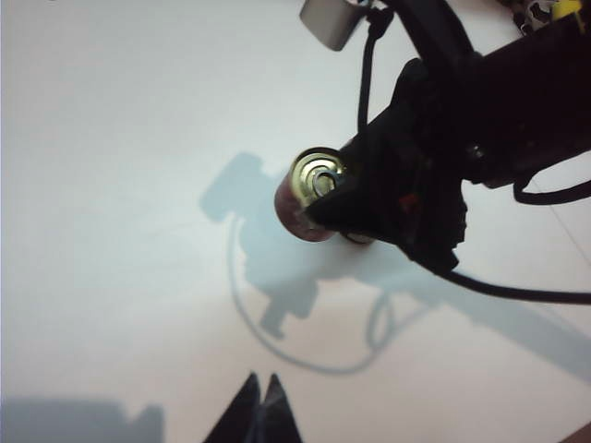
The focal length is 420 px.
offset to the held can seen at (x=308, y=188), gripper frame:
Right by 1.1 centimetres, then down by 2.6 centimetres, then forward by 16.9 centimetres.
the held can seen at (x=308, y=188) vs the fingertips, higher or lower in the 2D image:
Higher.
